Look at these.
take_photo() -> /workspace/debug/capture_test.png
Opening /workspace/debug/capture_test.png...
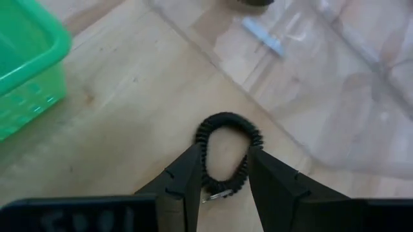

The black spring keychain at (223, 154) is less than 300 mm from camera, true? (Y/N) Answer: Y
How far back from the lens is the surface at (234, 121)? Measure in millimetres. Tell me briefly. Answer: It's 144 mm away.
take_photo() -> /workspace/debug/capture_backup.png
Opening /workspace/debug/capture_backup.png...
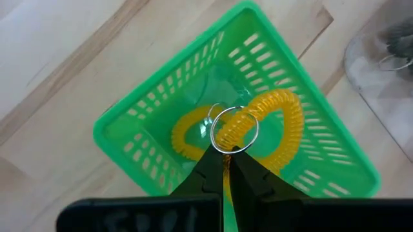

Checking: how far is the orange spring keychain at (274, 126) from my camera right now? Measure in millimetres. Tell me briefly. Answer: 182 mm from the camera.
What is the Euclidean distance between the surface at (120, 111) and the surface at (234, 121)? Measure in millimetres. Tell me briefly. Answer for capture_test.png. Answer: Around 74 mm.
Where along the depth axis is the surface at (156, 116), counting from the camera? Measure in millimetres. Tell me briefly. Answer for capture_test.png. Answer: That's 132 mm.
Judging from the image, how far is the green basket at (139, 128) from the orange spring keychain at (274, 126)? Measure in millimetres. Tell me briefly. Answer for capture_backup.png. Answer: Close to 112 mm.
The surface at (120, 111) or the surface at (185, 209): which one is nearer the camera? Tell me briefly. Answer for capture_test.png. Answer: The surface at (185, 209), by the look of it.
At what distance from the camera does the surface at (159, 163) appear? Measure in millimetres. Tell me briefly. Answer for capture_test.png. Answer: It's roughly 126 mm from the lens.
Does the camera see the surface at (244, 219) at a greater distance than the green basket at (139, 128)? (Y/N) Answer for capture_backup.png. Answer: N
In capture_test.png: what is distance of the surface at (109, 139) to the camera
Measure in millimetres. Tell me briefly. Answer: Depth: 121 mm.
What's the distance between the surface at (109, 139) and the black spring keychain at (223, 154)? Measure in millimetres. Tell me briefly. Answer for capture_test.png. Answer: Just about 71 mm.
